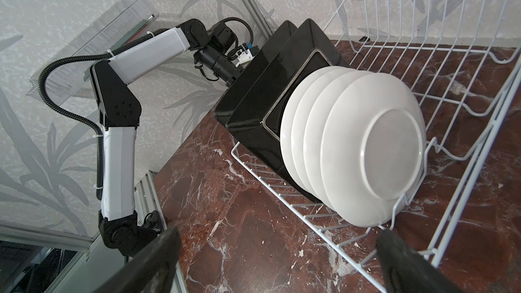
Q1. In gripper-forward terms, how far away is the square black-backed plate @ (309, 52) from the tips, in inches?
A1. 10.1

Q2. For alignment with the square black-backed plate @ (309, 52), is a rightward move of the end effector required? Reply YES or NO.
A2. YES

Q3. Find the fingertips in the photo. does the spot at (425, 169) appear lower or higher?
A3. higher

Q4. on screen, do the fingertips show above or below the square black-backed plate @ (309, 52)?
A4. below

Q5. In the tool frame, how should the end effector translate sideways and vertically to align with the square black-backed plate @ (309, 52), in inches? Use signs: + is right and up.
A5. 2.2, 1.6

